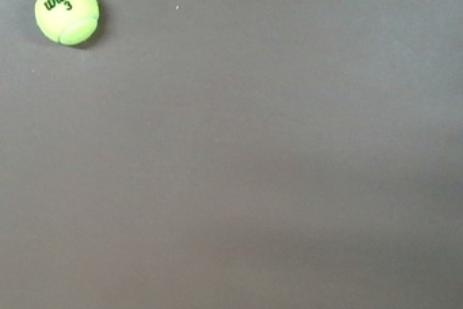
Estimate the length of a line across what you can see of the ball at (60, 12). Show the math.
Physical span ≈ 6.6 cm
Edge pixels: (35, 12), (98, 12)
Apparent span = 98 - 35 = 63 px
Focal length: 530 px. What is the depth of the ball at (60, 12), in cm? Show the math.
Distance from the camera = focal length * physical span / apparent span = 530 * 6.6 / 63 = 55.5 cm
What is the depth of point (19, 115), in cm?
63.3
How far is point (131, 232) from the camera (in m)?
0.660
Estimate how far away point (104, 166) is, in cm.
64.4
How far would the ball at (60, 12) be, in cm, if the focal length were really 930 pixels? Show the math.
Distance from the camera = focal length * physical span / apparent span = 930 * 6.6 / 63 = 97.4 cm
